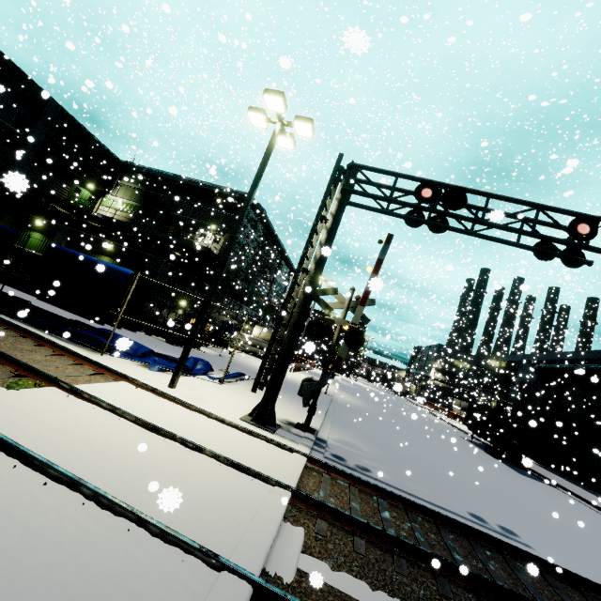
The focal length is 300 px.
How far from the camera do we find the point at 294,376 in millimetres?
26875

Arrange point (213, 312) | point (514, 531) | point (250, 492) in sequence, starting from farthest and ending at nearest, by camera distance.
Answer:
point (213, 312) → point (514, 531) → point (250, 492)

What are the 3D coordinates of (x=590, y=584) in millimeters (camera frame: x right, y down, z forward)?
(5924, 5809, 6145)

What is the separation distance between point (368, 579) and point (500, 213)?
5.12 meters

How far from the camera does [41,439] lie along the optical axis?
433 cm

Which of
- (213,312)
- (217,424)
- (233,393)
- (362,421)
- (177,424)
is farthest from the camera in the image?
(213,312)

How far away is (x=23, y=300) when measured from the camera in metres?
14.9

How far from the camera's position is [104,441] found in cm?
487

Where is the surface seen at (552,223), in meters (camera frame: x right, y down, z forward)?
(7.78, -2.36, 9.27)

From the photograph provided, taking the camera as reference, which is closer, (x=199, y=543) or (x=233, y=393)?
(x=199, y=543)

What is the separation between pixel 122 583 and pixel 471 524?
8.63 meters

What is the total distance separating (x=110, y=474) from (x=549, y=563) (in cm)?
872

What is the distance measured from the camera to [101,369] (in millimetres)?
8484

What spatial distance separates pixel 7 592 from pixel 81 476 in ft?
5.42

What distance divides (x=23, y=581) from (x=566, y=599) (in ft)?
27.9

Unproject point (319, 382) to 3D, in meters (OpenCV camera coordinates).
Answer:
(0.64, 2.73, 9.99)

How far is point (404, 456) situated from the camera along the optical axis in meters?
12.6

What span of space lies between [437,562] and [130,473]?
4.77 m

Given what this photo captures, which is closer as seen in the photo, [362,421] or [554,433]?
[362,421]

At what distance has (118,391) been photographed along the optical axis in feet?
24.3

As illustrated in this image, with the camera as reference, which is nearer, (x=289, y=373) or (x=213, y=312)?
(x=289, y=373)

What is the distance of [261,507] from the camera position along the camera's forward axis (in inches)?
181

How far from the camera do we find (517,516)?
9992 mm
